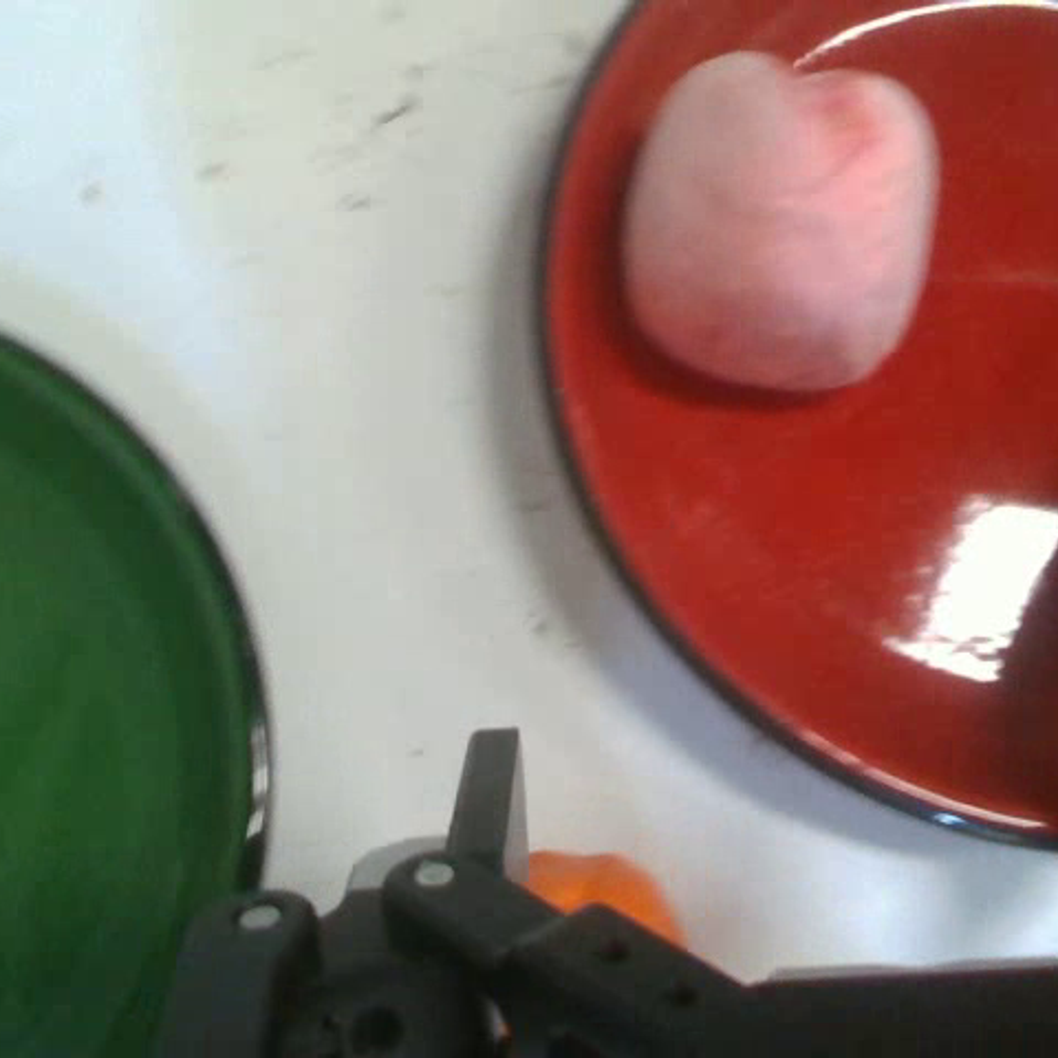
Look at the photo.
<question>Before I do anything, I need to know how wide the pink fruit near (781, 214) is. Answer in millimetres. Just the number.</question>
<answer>66</answer>
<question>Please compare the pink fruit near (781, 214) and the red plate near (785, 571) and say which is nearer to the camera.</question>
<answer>pink fruit</answer>
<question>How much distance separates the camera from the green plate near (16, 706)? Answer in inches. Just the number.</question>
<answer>11.7</answer>
